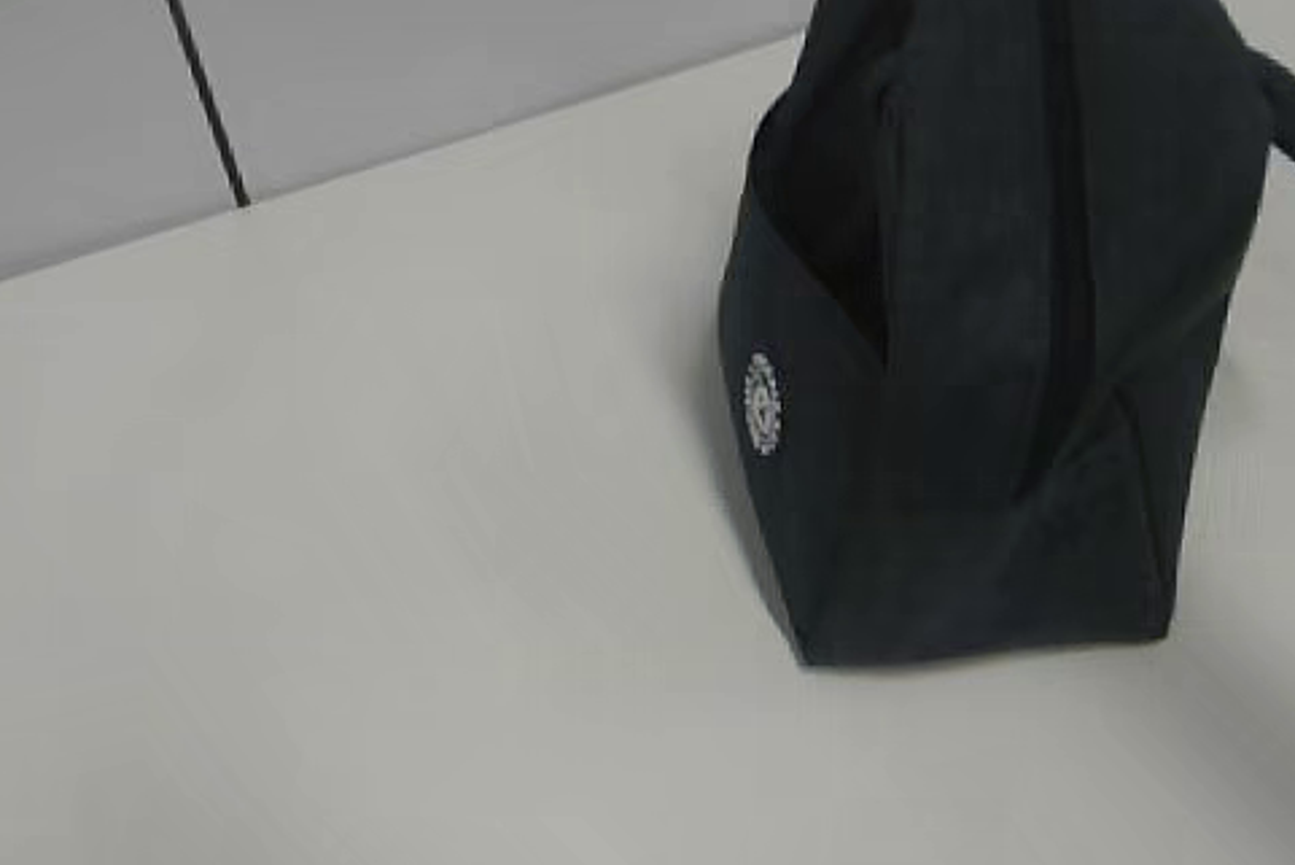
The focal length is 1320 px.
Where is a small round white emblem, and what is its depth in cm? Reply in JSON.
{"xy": [757, 381], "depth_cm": 43.8}
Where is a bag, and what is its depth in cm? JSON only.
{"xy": [1010, 157], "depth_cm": 33.5}
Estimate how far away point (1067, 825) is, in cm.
38.6
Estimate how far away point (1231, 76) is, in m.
0.332
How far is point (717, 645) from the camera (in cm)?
43.9
